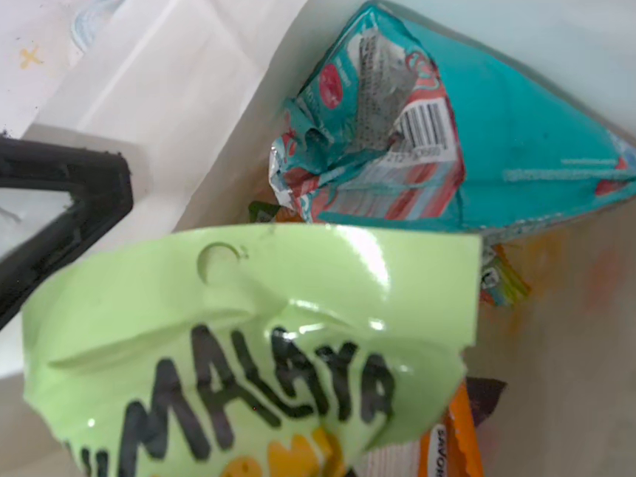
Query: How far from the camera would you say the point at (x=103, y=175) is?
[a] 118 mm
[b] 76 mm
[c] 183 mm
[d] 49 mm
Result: a
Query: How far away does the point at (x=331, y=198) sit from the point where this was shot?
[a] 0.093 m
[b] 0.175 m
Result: b
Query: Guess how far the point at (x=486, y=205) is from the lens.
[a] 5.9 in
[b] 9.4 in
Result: a
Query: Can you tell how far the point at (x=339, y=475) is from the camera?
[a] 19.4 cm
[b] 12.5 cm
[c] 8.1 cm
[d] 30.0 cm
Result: c
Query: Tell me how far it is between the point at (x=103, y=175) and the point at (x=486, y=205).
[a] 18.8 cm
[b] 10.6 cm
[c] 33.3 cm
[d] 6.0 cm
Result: b
